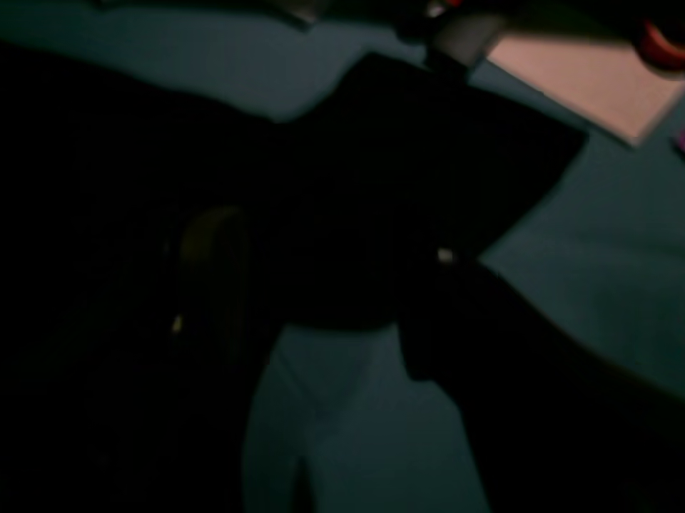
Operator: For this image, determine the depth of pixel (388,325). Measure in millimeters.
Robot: 253 mm
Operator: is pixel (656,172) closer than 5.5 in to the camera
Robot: no
